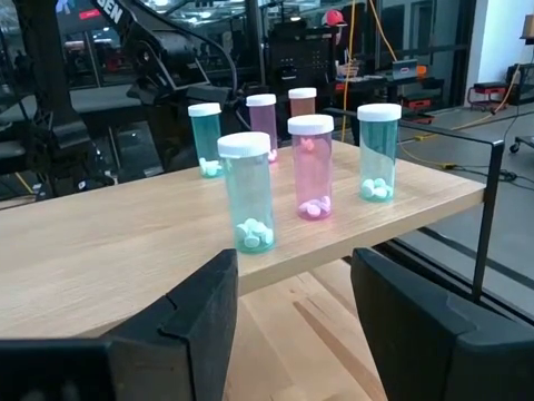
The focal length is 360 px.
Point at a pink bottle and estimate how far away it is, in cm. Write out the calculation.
Location: (309, 127)
Opposite edges: (294, 167), (332, 167)
Apparent size = 332 − 294 = 38 px
Real size ≈ 2.3 cm
Distance = focal length × real size ÷ apparent size = 360 × 2.3 ÷ 38 = 21.8 cm
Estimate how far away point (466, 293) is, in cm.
35.3
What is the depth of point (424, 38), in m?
4.413
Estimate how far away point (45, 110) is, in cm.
57.7
